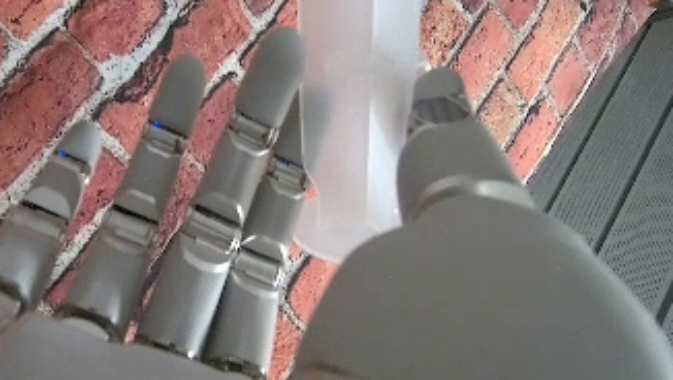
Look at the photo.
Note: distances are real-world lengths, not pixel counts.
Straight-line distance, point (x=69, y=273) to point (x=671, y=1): 2297 mm.
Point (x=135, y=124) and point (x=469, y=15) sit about 465 mm from each other.
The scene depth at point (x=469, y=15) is 679 mm.
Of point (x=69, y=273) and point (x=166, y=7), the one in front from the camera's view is point (x=69, y=273).
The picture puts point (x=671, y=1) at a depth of 2063 mm.
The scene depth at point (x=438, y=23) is 648 mm.
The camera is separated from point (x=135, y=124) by 414 mm.
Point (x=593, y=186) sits 1659 mm from the camera.
